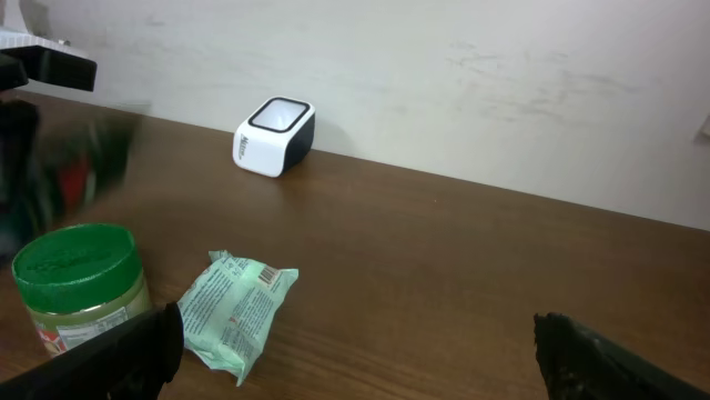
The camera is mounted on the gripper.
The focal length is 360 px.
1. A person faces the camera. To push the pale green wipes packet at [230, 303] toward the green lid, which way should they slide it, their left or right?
Right
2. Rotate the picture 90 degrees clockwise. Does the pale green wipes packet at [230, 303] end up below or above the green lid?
Below
